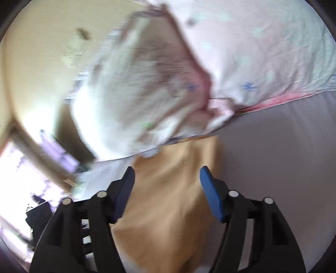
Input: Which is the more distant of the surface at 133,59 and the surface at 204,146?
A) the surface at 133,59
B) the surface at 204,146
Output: A) the surface at 133,59
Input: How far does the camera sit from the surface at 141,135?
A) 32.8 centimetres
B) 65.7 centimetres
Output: A) 32.8 centimetres
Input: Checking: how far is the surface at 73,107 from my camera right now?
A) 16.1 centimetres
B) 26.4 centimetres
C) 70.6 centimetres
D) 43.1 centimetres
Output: D) 43.1 centimetres
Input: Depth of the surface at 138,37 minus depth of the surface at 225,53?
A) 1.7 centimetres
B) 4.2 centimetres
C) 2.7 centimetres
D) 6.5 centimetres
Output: B) 4.2 centimetres
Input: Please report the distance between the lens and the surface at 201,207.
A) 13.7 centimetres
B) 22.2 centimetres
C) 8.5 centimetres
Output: A) 13.7 centimetres
